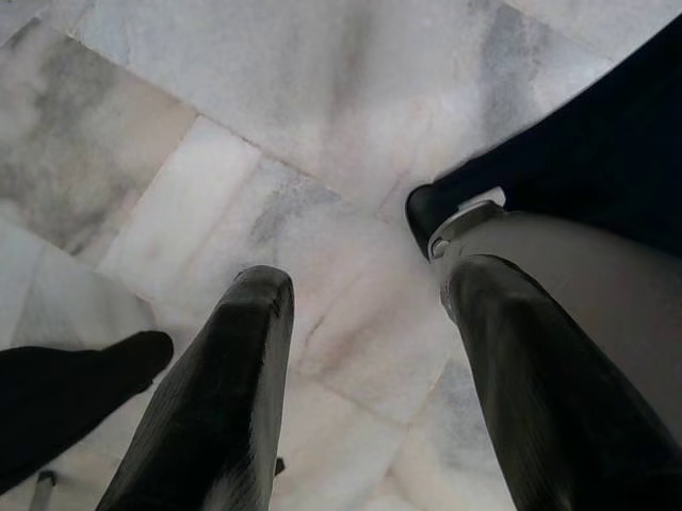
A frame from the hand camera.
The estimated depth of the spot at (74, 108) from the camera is 26.1 inches.
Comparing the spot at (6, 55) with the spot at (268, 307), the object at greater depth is the spot at (6, 55).
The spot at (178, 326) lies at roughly 27.2 inches from the camera.
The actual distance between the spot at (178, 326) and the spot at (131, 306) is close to 3.3 inches.
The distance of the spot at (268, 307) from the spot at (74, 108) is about 29.6 inches.
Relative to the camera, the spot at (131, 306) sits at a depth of 27.5 inches.
